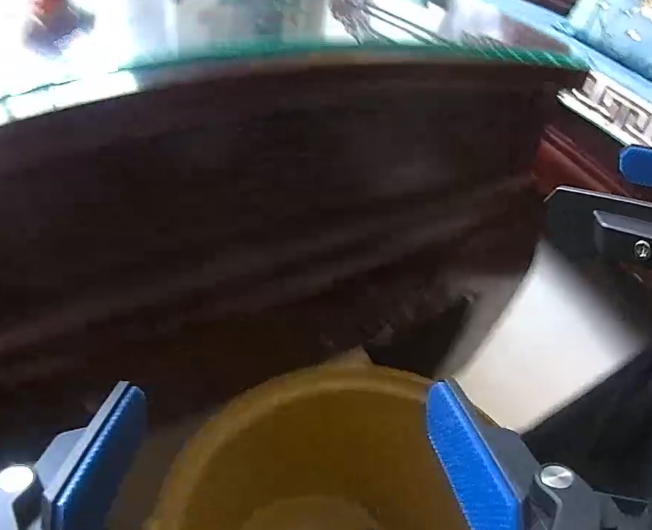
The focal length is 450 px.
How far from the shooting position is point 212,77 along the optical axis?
16.6cm

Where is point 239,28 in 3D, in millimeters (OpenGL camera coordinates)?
(-40, 115, -194)

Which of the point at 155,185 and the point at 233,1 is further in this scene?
the point at 233,1

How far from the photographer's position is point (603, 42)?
2.864ft

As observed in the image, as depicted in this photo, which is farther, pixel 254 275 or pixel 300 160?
pixel 254 275

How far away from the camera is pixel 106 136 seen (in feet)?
0.522

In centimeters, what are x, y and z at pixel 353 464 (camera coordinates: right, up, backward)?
(3.1, -20.7, -43.7)

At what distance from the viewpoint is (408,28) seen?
24.3cm

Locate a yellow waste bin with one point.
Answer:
(213,520)

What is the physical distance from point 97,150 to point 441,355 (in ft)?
1.496

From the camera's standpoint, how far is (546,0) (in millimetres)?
1132

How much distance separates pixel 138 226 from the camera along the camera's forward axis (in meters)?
0.219

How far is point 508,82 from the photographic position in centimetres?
26.9

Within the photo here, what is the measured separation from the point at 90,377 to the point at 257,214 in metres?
0.147

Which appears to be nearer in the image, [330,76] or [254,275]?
[330,76]

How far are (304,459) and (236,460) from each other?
10.7 cm

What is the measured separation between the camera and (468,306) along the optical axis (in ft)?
1.535

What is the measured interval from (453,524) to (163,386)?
1.022ft
